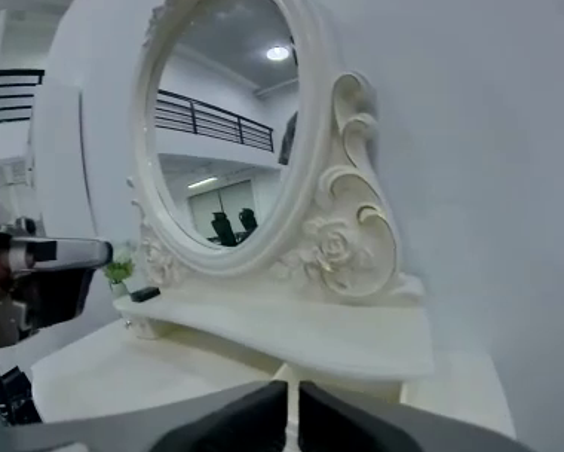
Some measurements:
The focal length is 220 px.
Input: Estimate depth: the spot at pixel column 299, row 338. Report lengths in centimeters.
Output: 26.3 centimeters.
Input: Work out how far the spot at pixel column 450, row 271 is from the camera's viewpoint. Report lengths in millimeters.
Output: 270 millimeters.
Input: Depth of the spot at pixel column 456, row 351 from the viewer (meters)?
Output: 0.264 meters.
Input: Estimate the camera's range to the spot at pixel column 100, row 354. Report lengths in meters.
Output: 0.428 meters.
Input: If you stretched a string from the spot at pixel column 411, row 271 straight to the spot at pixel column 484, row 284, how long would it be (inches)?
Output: 4.4 inches.
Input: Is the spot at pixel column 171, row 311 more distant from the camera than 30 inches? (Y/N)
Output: N.
